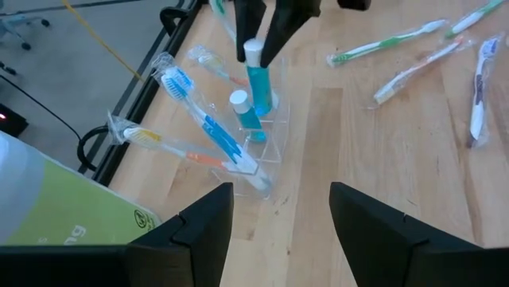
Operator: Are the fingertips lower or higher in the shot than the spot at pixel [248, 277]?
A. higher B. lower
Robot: A
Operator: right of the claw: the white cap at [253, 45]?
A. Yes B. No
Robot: B
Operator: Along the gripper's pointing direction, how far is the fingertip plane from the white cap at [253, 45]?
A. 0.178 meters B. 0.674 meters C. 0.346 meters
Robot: A
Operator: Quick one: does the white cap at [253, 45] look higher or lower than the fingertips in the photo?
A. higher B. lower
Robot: A
